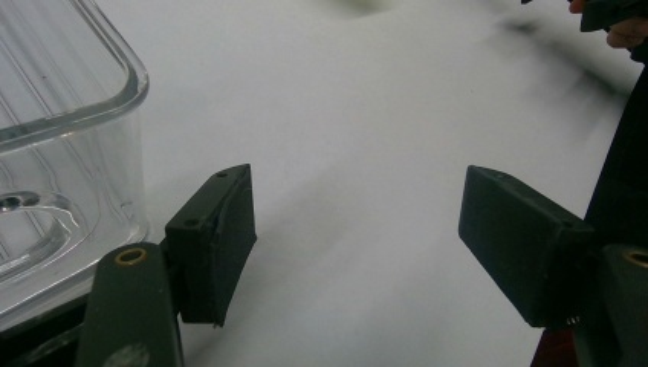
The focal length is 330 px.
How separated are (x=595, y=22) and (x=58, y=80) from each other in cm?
34.6

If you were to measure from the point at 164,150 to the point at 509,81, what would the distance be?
27.5cm

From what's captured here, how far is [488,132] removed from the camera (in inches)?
9.06

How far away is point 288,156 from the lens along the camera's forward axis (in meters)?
0.159

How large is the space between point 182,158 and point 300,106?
2.68 inches

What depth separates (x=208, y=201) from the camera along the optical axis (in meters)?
0.076

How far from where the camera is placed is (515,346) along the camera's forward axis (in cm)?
15.3

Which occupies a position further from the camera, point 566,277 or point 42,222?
point 42,222

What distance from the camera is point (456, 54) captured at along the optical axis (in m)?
0.269

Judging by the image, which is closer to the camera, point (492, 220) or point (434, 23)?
point (492, 220)

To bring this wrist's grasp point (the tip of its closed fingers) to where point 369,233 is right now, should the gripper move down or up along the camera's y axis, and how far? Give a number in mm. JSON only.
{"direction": "down", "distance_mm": 21}

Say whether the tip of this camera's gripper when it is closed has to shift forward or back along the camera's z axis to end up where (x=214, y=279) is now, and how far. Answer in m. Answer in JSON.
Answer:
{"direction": "back", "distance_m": 0.042}

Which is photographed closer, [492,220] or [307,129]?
[492,220]

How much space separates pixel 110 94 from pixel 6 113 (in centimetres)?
3.5

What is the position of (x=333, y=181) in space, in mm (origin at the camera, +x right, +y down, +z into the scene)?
(5, -1, 162)

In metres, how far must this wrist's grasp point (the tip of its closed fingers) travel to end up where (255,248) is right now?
0.048

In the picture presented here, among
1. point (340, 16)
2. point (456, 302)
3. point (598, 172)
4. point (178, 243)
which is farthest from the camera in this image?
point (598, 172)

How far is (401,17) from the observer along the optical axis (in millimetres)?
266

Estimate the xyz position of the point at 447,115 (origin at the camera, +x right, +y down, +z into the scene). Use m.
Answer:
(0.082, -0.046, 0.222)

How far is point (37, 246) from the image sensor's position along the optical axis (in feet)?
0.361

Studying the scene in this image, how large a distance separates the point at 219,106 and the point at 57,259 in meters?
0.089

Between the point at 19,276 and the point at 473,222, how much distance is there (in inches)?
5.56

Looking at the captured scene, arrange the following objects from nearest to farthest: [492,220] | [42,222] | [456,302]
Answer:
[492,220], [42,222], [456,302]

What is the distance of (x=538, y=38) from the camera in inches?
13.70

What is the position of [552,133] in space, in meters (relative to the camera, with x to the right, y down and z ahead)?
(0.181, -0.040, 0.261)

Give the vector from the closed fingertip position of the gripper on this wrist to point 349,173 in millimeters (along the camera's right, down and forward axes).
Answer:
(3, -7, 56)

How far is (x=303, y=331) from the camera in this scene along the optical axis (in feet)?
0.404
